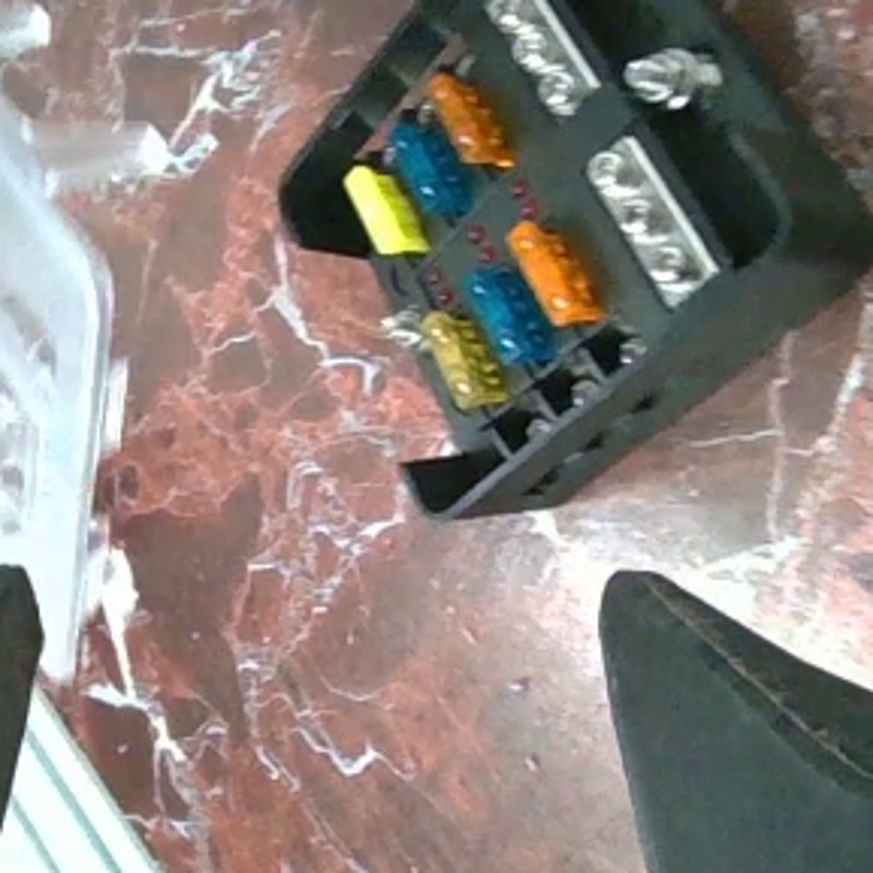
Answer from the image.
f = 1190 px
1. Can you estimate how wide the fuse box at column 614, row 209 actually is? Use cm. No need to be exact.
8 cm
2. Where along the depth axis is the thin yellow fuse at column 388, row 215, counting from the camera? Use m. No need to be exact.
0.22 m
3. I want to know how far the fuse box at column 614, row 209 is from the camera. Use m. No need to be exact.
0.20 m
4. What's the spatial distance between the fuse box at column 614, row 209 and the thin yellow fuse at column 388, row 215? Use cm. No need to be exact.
5 cm
